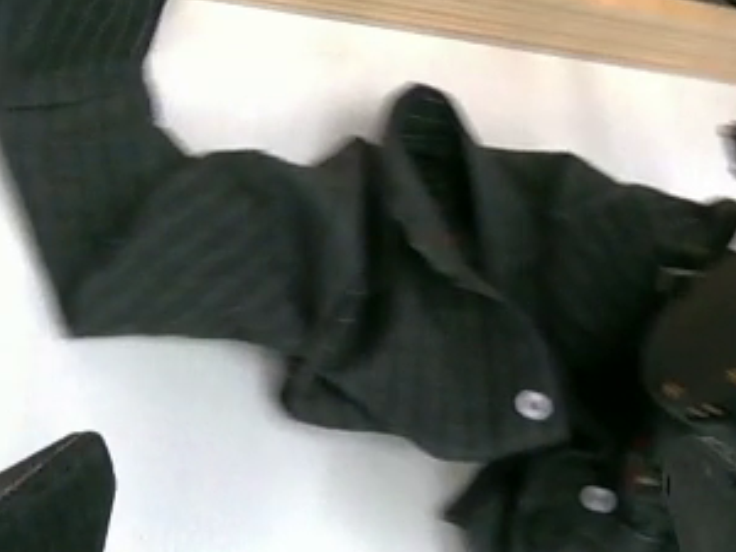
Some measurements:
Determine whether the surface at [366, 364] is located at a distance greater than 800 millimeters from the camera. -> no
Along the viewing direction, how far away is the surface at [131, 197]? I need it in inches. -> Roughly 16.6 inches.
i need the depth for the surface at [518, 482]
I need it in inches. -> Depth: 16.0 inches.
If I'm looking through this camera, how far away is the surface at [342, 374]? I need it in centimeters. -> 39.2 centimeters from the camera.
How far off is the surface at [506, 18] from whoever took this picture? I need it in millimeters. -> About 543 millimeters from the camera.
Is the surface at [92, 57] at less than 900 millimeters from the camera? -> yes
